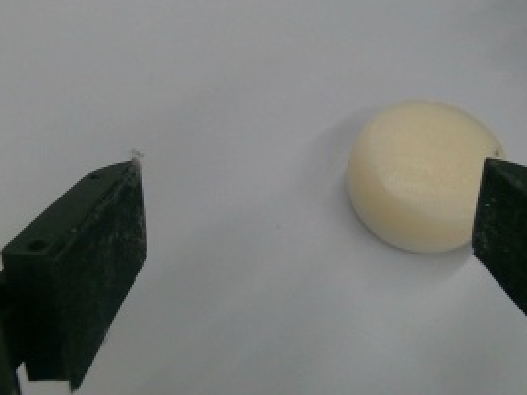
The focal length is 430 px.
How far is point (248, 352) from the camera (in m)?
0.161
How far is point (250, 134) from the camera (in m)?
0.219
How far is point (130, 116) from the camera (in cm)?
22.2
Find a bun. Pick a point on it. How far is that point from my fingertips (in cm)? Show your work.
Where the fingertips would meet: pixel (304, 183), depth: about 11.2 cm
Bun: pixel (419, 175), depth: about 17.0 cm
Ahead = object depth - fingertip depth = 17.0 - 11.2 = 5.8 cm
Right of the fingertips: about 5.2 cm
Down from the fingertips: about 0.0 cm
Distance = sqrt(ahead^2 + right^2 + down^2) = sqrt(5.8^2 + 5.2^2 + 0.0^2) = 7.8 cm
